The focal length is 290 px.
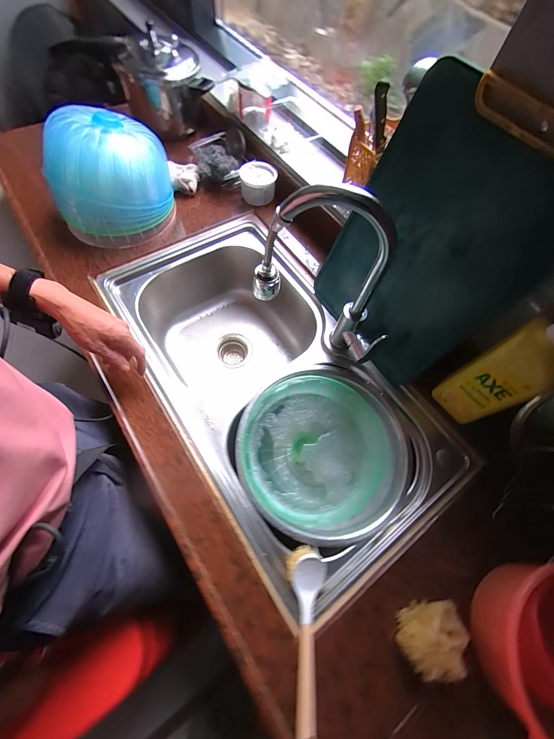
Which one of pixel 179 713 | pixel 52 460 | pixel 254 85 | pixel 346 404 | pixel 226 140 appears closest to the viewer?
pixel 52 460

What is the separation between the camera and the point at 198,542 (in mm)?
443

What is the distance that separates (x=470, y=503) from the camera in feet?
1.67

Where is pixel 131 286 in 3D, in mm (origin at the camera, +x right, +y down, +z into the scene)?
(-322, -184, 645)

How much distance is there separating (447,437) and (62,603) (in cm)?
64.2

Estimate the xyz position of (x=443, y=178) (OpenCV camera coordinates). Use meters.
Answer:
(0.236, -0.271, 0.413)

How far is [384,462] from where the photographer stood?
0.56m

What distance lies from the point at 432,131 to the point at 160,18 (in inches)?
52.73

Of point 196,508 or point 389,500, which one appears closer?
point 196,508

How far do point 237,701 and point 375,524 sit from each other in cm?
91.3

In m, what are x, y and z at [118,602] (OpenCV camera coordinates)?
(-0.257, 0.378, 0.472)

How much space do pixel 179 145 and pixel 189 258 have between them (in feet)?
1.43

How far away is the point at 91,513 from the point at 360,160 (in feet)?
2.54

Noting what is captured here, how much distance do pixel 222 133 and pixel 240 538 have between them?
3.191 ft

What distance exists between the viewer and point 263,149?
2.442 ft

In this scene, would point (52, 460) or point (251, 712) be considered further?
point (251, 712)

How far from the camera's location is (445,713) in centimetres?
39.2

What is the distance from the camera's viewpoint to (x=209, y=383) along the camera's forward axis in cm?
83.3

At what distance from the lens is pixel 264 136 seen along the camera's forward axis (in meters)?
0.73

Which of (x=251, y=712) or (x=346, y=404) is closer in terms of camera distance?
(x=346, y=404)

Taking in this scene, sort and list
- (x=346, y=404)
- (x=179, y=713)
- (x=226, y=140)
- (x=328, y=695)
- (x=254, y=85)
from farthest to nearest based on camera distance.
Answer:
(x=179, y=713) → (x=226, y=140) → (x=254, y=85) → (x=346, y=404) → (x=328, y=695)

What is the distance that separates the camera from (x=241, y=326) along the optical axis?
0.88 metres

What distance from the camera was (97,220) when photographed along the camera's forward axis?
0.61 meters
